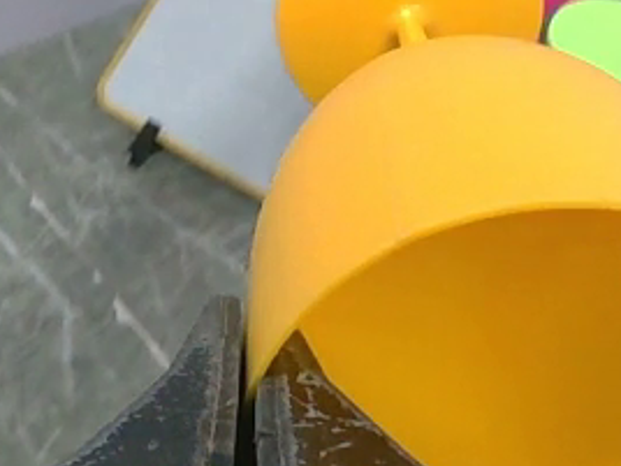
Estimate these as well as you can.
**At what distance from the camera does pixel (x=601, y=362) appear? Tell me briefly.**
Somewhere near 0.165 m.

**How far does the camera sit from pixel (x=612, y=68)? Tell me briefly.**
Somewhere near 0.386 m.

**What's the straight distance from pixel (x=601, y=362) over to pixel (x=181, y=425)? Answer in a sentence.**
The distance is about 0.100 m.

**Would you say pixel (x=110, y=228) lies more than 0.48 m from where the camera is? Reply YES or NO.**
YES

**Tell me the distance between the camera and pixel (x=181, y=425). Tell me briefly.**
0.089 m from the camera.

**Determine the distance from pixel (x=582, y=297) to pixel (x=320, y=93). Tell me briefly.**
roughly 0.116 m

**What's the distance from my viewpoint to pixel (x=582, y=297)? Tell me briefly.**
0.171 m.

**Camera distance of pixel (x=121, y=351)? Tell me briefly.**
Somewhere near 0.636 m.

